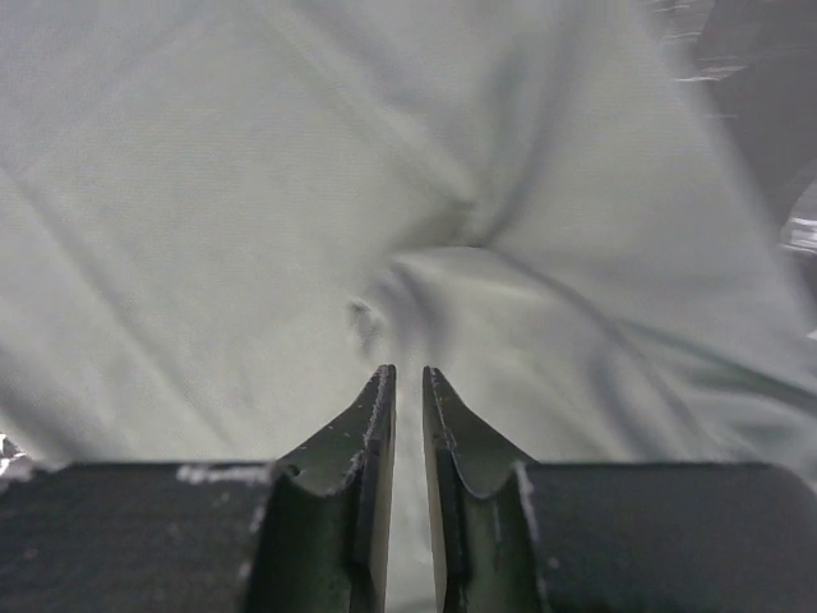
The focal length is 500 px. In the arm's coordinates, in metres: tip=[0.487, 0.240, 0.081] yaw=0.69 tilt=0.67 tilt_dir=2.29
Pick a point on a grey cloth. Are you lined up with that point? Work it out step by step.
Grey cloth: pixel (268, 198)
Spot straight below the gripper: (412, 323)
Error right in the picture ~ -0.058 m
Error up in the picture ~ 0.053 m
Picture right, in the arm's axes = (cos(yaw), sin(yaw)) = (cos(0.69), sin(0.69)) = (0.771, 0.637)
Picture up, in the arm's axes = (-sin(yaw), cos(yaw)) = (-0.637, 0.771)
Move = error right * picture right + error up * picture up = -0.058 * (0.771, 0.637) + 0.053 * (-0.637, 0.771) = (-0.078, 0.004) m
New position = tip + move = (0.487, 0.240) + (-0.078, 0.004) = (0.409, 0.244) m
Length of the move = sqrt((-0.078)**2 + 0.004**2) = 0.078 m
Lined up (within 0.02 m)? 0.078 >= 0.02, so no
